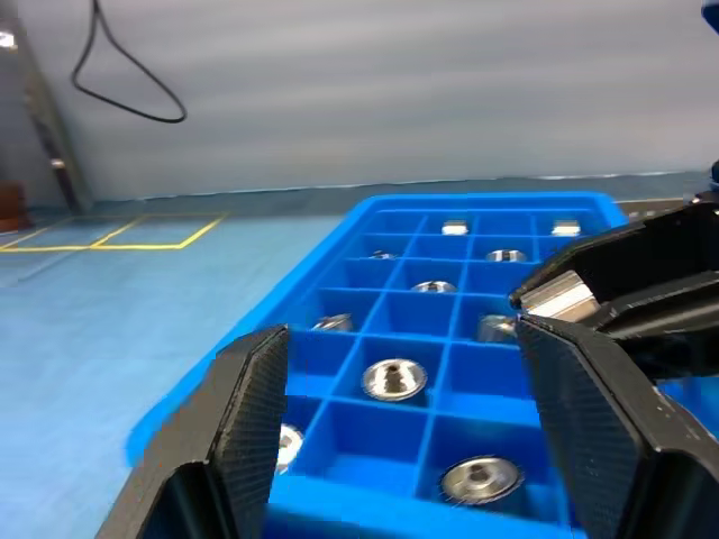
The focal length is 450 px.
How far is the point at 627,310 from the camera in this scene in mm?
114

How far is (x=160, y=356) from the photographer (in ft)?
1.195

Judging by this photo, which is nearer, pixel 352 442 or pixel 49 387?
pixel 352 442

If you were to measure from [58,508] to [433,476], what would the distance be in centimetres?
20.4

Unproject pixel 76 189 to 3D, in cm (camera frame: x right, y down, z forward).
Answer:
(-52.8, -15.5, 81.9)

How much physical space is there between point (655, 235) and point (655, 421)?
4.09 inches

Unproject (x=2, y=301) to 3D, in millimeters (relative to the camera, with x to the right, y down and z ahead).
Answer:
(-403, 34, 493)

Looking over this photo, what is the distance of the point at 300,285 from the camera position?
296 millimetres

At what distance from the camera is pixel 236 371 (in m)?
0.078

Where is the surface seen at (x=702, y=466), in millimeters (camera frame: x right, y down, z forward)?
(44, 25, 57)

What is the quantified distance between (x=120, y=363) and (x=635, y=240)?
1.208 ft

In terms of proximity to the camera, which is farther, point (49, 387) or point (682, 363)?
point (49, 387)

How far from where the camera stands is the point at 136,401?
315mm

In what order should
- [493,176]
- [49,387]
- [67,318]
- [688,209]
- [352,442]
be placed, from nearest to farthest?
[688,209] → [352,442] → [49,387] → [67,318] → [493,176]

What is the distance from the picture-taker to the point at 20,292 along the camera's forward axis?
51.1 cm

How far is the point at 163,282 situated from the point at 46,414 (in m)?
0.205

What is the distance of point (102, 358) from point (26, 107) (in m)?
0.657

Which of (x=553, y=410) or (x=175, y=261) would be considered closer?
(x=553, y=410)

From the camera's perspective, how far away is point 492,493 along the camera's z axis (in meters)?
0.168

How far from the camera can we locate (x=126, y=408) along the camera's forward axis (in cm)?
30.9

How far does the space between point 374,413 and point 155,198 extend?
0.775 meters

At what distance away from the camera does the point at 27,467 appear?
0.266 metres

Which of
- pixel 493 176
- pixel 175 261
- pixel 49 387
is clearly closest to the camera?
pixel 49 387
